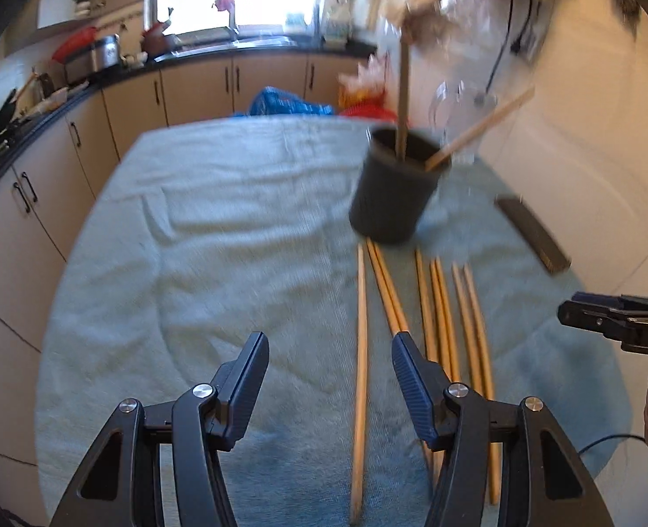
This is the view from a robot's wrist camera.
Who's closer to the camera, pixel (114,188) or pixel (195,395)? Pixel (195,395)
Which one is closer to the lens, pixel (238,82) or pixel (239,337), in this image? Pixel (239,337)
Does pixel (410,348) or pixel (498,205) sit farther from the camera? Pixel (498,205)
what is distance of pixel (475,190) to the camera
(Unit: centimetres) 38.9 centimetres
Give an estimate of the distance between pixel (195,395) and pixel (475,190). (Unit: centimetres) 46.4 centimetres
